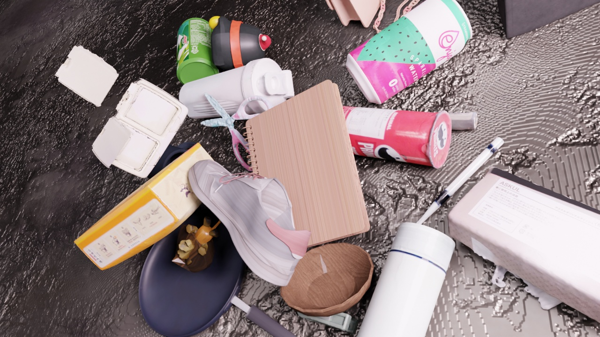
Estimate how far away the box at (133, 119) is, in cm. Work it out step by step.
Edges: (55, 74), (169, 144)
Physical size ≈ 20.1 cm
Size in pixels = √((169 − 55)² + (144 − 74)²) = 134 px
Focal length ≈ 430 px
Depth = focal length × physical size ÷ size in pixels = 430 × 20.1 ÷ 134 = 64.5 cm
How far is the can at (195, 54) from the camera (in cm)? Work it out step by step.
Edges: (189, 18), (199, 79)
Physical size ≈ 12.8 cm
Size in pixels = √((199 − 189)² + (79 − 18)²) = 62 px
Depth = focal length × physical size ÷ size in pixels = 430 × 12.8 ÷ 62 = 88.8 cm
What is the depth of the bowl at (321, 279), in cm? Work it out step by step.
Edges: (280, 287), (369, 286)
Physical size ≈ 10.8 cm
Size in pixels = √((369 − 280)² + (287 − 286)²) = 89 px
Depth = focal length × physical size ÷ size in pixels = 430 × 10.8 ÷ 89 = 52.2 cm
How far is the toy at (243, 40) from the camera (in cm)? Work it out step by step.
Edges: (210, 42), (271, 42)
Physical size ≈ 11.7 cm
Size in pixels = 271 − 210 = 61 px
Depth = focal length × physical size ÷ size in pixels = 430 × 11.7 ÷ 61 = 82.5 cm
